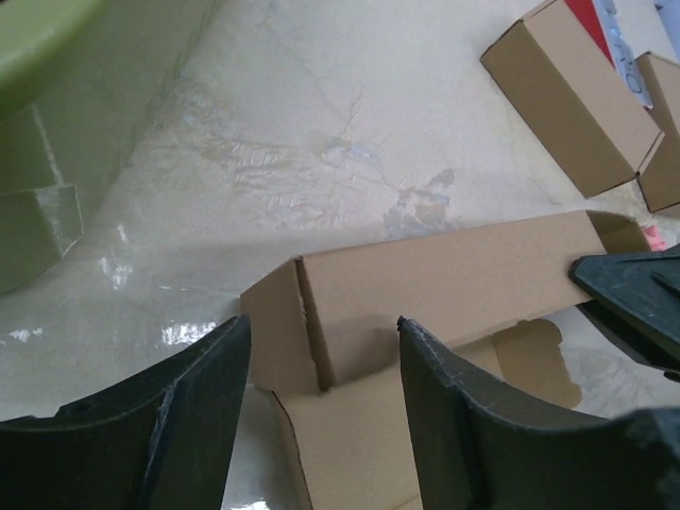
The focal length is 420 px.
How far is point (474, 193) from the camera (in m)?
0.35
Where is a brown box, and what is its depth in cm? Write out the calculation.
Position in the image: (660, 181)
Opposite edges: (658, 56), (658, 211)
Span in the image = 211 − 56 = 155 px
True span ≈ 18.2 cm
Distance = focal length × true span / span in the image = 420 × 18.2 / 155 = 49.3 cm
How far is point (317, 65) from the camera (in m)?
0.31
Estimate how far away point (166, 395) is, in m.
0.08
